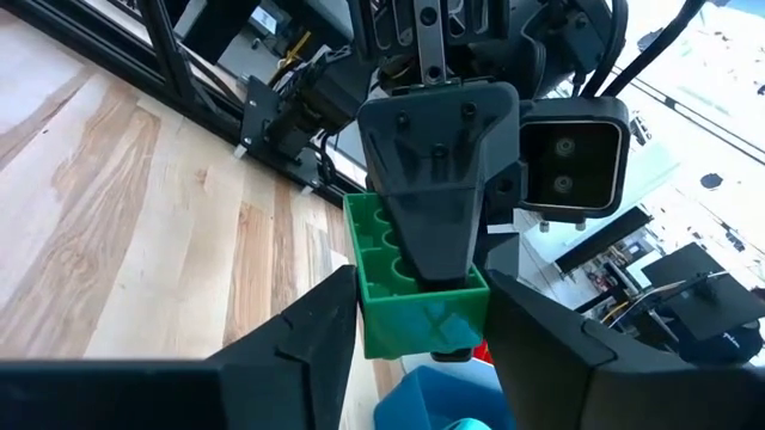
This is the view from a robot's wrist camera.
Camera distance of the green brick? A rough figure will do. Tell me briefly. Around 10 centimetres.
